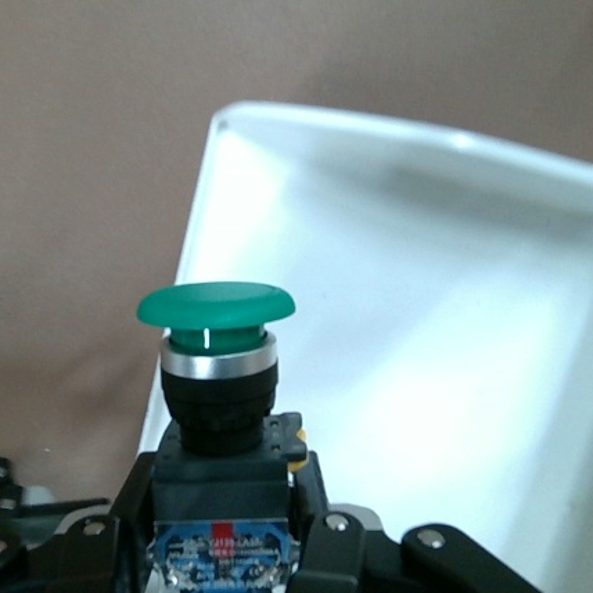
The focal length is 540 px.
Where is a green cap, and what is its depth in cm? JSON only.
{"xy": [218, 316], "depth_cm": 12.5}
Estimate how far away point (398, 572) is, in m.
0.106
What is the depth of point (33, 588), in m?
0.103
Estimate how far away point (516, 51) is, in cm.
28.5
